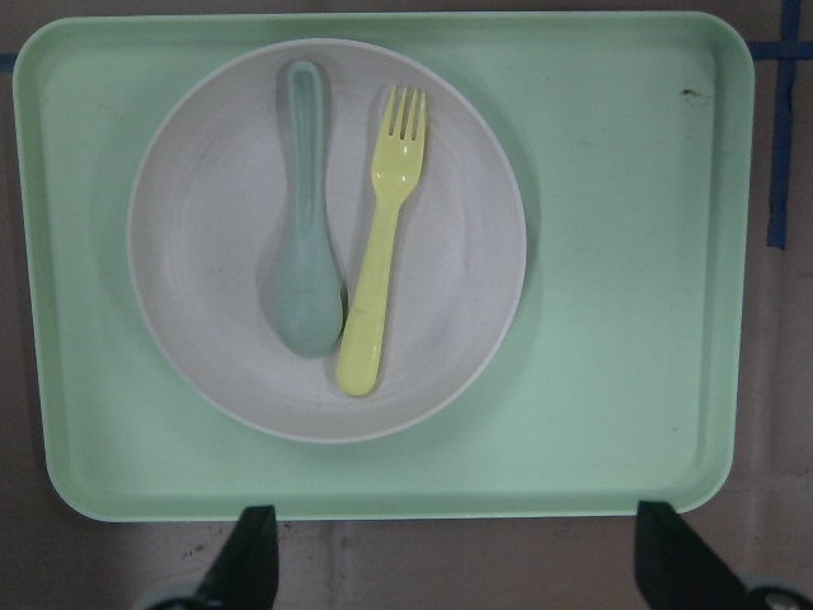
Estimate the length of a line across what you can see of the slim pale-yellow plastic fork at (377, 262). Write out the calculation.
True span ≈ 16.2 cm
Edge pixels: (351, 396), (412, 88)
Apparent span = √((412 − 351)² + (396 − 88)²) = 314 px
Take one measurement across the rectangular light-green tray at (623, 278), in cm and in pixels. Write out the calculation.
True span ≈ 37.9 cm
Edge pixels: (29, 270), (744, 262)
Apparent span = √((744 − 29)² + (270 − 262)²) = 715 px
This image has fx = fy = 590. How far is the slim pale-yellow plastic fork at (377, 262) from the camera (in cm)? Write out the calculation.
Depth = focal length × true span / apparent span = 590 × 16.2 / 314 = 30.4 cm
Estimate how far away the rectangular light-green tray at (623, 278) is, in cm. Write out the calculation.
Depth = focal length × true span / apparent span = 590 × 37.9 / 715 = 31.3 cm
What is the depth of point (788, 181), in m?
0.314
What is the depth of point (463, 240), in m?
0.312
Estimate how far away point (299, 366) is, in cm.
32.0
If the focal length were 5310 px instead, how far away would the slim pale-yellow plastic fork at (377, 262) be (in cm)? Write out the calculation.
Depth = focal length × true span / apparent span = 5310 × 16.2 / 314 = 274.0 cm
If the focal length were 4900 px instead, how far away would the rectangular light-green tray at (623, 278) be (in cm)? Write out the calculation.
Depth = focal length × true span / apparent span = 4900 × 37.9 / 715 = 259.7 cm
